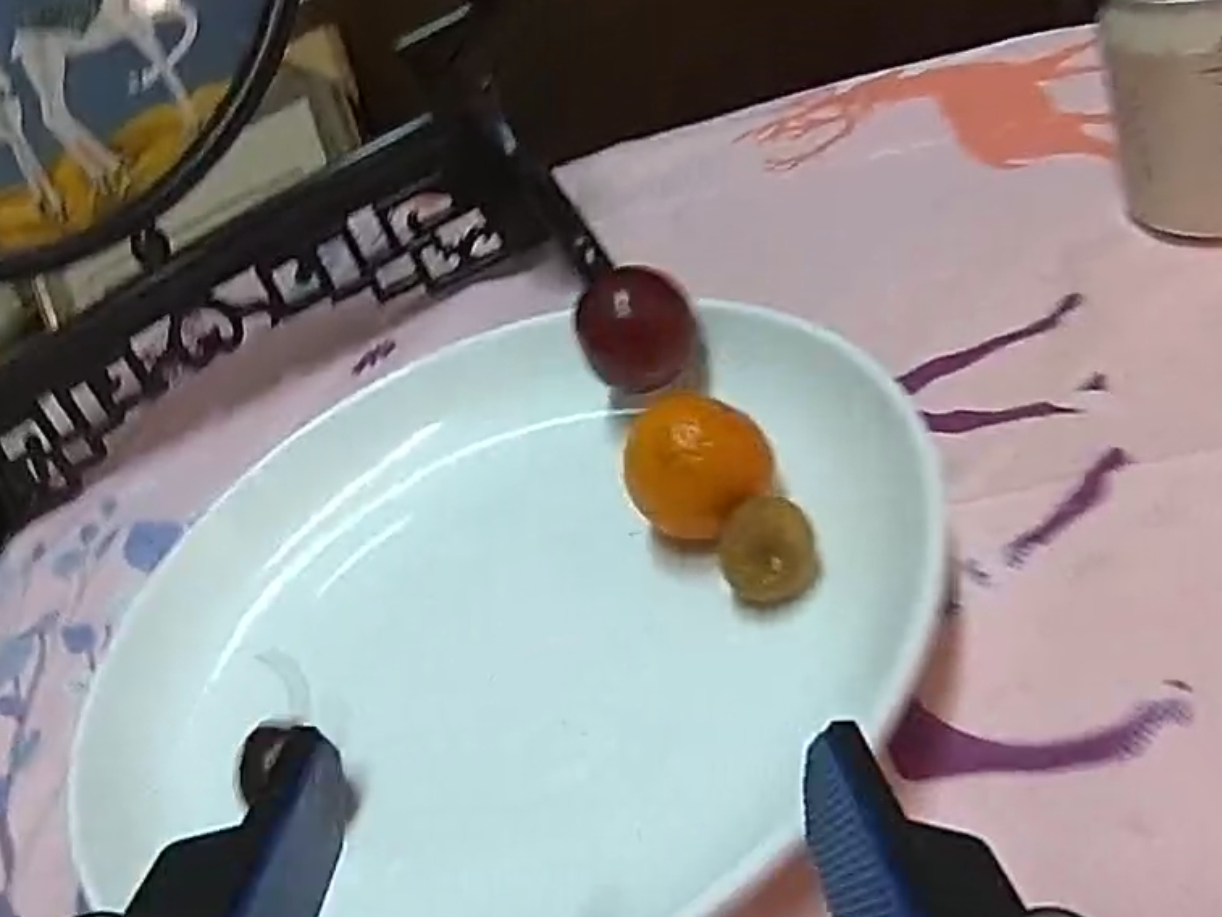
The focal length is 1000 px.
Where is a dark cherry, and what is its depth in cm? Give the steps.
Pixel: (635, 317)
Edge pixels: (590, 282), (682, 373)
Size in pixels = √((682 − 590)² + (373 − 282)²) = 129 px
True size ≈ 4.0 cm
Depth = focal length × true size / size in pixels = 1000 × 4.0 / 129 = 31.0 cm
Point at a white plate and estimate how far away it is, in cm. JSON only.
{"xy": [572, 733], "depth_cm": 24.4}
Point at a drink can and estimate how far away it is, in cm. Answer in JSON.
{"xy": [1180, 26], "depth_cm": 25.1}
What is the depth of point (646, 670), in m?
0.250
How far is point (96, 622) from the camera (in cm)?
39.0
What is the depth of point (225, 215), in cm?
123.3
